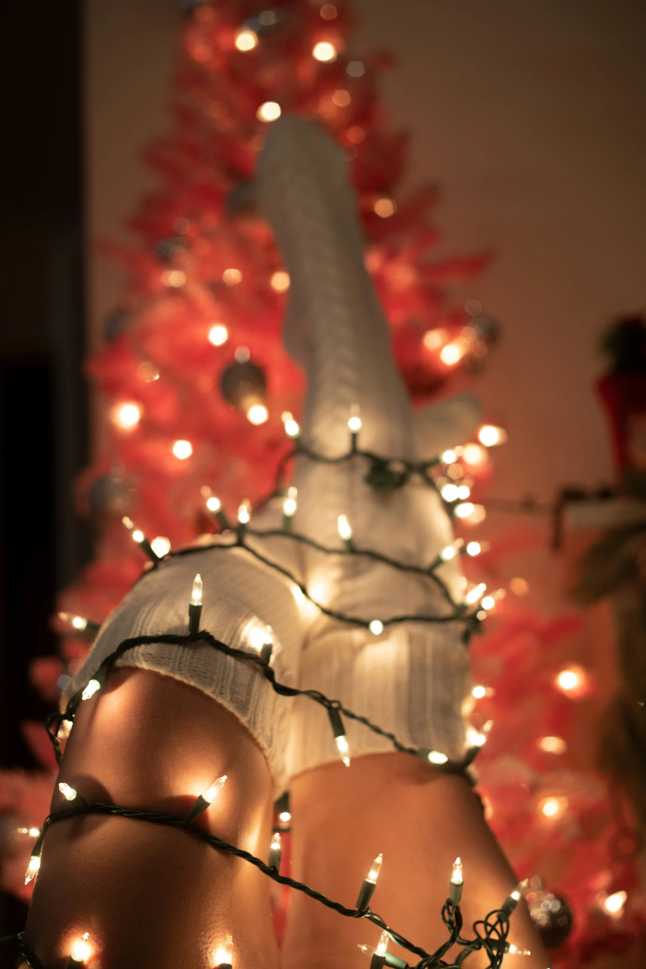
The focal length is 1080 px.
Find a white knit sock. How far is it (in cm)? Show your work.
Location: (383, 524)
Edge pixels: (310, 767), (334, 146)
Size in the image = √((334 − 310)² + (767 − 146)²) = 621 px
Physical size ≈ 48.0 cm
Depth = focal length × physical size ÷ size in the image = 1080 × 48.0 ÷ 621 = 83.5 cm
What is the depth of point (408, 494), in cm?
89.8
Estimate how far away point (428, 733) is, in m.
0.76
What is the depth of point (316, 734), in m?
0.76
